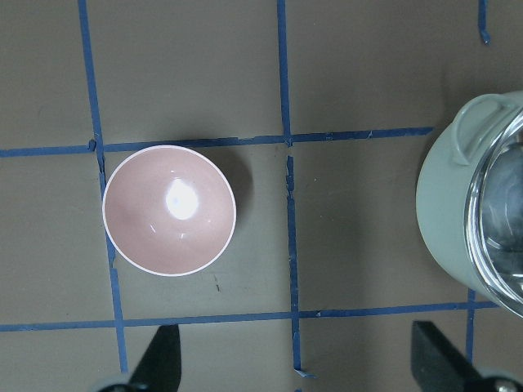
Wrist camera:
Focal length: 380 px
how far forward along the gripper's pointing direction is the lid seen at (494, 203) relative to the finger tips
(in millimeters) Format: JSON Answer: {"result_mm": 296}
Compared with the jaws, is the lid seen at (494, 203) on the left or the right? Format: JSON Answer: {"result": "right"}
